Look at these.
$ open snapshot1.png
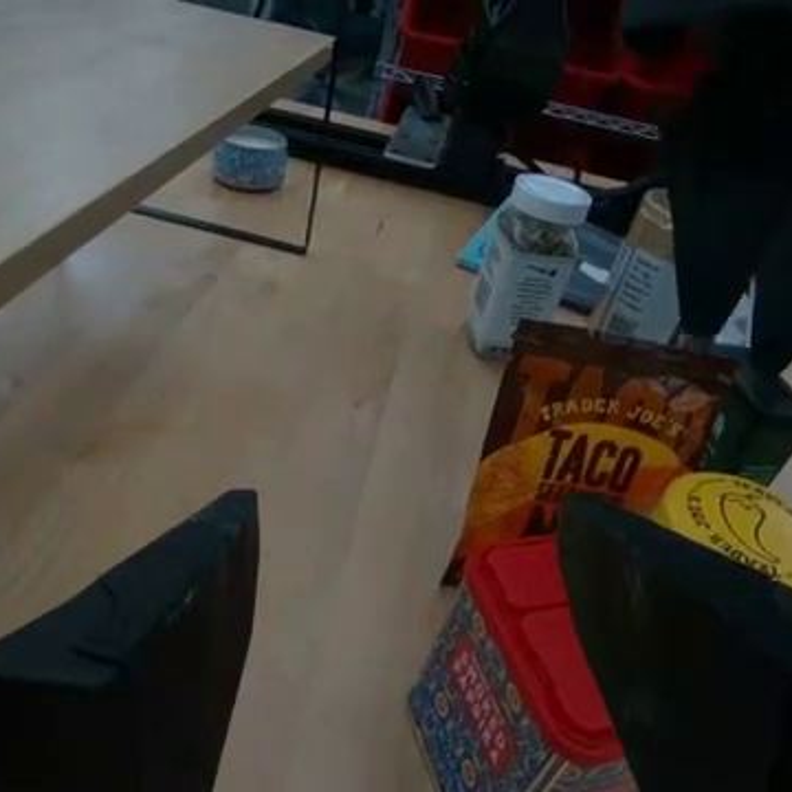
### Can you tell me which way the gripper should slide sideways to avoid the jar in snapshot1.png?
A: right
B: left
B

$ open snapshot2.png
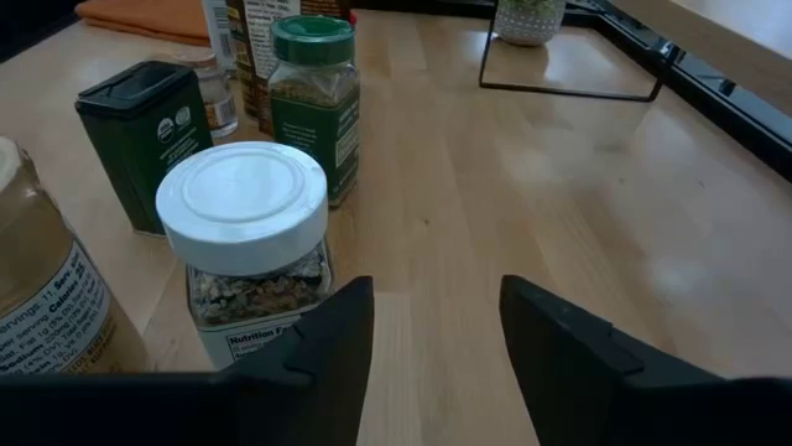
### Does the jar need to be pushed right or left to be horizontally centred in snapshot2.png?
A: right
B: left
A

